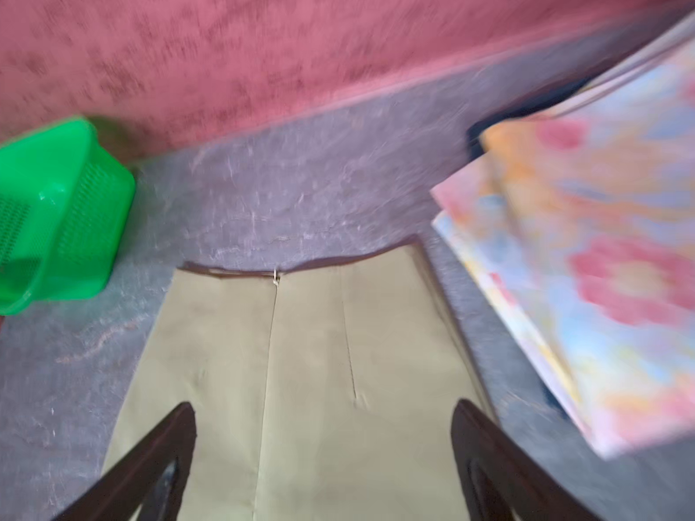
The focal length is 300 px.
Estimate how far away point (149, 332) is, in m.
0.384
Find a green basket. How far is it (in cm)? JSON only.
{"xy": [33, 231], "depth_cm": 58.6}
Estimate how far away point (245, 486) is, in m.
0.274
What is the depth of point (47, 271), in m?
0.353
